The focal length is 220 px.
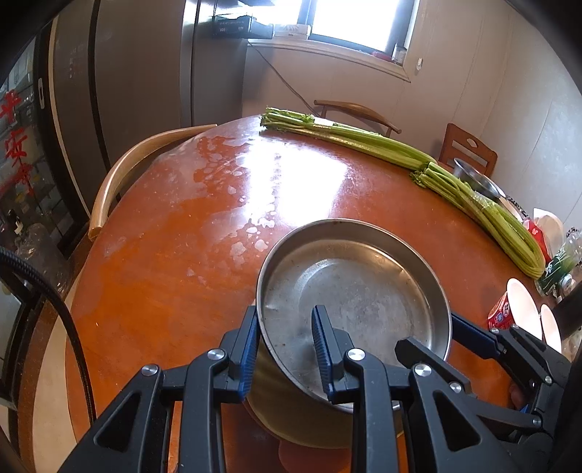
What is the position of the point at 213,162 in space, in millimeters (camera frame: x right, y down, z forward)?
(-118, -143, 314)

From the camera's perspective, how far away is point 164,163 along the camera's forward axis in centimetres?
29.8

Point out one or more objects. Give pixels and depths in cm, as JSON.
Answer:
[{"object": "orange table", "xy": [174, 262], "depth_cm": 19.1}, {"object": "round steel pan", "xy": [357, 291], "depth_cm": 15.7}]

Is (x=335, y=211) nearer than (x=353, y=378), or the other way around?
(x=353, y=378)

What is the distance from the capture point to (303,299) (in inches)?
5.77

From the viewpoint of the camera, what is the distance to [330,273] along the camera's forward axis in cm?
16.2

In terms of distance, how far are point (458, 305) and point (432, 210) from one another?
197mm

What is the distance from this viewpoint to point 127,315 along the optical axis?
0.15 meters

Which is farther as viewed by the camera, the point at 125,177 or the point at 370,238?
the point at 125,177

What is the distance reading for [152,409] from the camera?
4.7cm

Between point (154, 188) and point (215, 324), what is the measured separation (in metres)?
0.21

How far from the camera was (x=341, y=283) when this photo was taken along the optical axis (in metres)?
0.16

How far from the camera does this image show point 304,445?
89mm

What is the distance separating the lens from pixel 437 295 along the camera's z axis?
142 millimetres

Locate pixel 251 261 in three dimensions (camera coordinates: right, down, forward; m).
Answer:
(-0.035, 0.006, 0.207)

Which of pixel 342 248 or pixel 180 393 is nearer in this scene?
pixel 180 393

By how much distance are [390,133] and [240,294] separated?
122.7 centimetres

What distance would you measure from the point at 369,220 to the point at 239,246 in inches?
6.73
